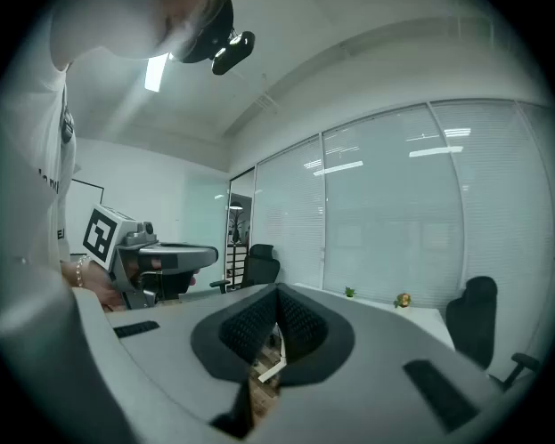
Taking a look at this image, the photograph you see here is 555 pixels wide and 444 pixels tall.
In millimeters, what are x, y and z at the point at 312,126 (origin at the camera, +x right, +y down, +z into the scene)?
(396, -1084, 1320)

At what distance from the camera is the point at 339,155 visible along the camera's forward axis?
110.1 centimetres

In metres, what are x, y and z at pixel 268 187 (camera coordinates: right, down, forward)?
(-0.117, -0.458, 1.738)

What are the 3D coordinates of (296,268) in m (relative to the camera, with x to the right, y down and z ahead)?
(0.190, 0.471, 1.325)

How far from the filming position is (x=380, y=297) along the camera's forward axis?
2.538 ft

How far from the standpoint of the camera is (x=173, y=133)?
1873mm

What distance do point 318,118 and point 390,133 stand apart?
0.805 meters

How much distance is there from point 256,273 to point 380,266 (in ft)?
3.955

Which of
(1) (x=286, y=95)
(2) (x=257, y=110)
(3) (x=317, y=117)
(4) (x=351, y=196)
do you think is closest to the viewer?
(4) (x=351, y=196)

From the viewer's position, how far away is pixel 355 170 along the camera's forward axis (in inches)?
39.55

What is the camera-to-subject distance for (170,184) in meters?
1.876

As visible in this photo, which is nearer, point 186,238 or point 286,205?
point 286,205

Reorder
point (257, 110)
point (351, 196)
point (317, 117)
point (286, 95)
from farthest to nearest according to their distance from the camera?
point (257, 110) > point (286, 95) > point (317, 117) > point (351, 196)

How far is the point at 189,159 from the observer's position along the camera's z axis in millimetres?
2095

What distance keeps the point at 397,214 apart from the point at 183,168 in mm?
2950

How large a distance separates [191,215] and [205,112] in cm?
205.1

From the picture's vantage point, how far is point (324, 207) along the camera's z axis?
3.835ft

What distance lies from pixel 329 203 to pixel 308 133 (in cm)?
87.4

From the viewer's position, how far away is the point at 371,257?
868 millimetres

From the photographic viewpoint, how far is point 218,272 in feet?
7.661

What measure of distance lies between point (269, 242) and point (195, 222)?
1.440m

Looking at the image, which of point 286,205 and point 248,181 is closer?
point 286,205

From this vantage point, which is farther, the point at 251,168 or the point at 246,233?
the point at 246,233
